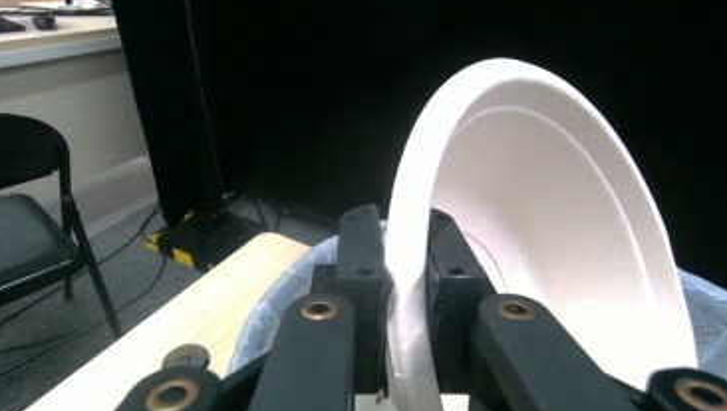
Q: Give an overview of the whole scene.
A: In the foreground, a black gripper pinches the rim of a white bowl, with a plastic-lined container below and a light wooden surface beside it. A black folding chair stands on the left near a desk, and cables run across the grey floor. A black curtain or similar dark backdrop fills much of the background.
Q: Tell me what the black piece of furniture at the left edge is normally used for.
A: It is a chair, normally used for sitting on.
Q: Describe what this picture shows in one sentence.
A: A black gripper holds a white bowl by its rim above what looks like a container lined with a translucent plastic bag.
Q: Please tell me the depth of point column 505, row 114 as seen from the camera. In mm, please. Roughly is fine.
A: Point column 505, row 114 has a depth from the camera of 176 mm.
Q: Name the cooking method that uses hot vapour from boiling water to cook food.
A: Steaming
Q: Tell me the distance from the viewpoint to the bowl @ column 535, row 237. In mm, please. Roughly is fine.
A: The distance between the camera and the bowl @ column 535, row 237 comes out to 201 mm.
